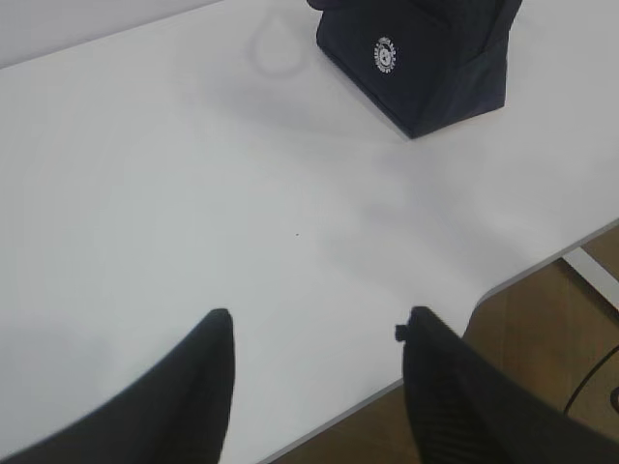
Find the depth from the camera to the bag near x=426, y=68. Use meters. 0.455 meters
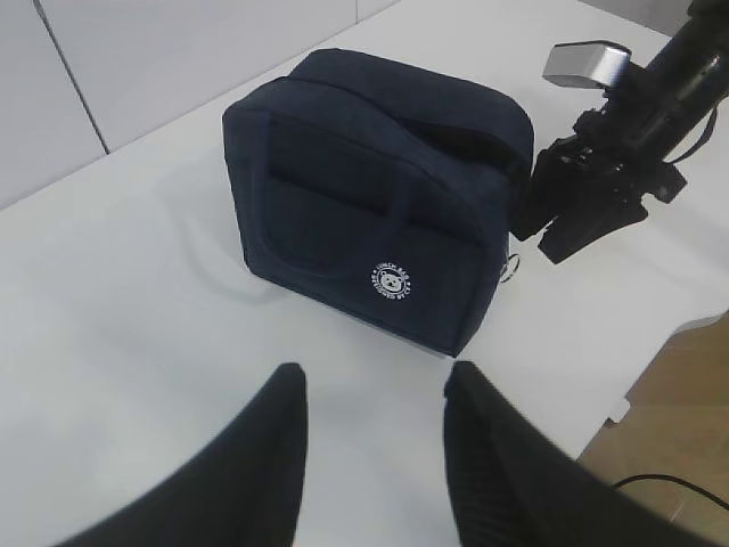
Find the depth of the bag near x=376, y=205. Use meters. 0.375 meters
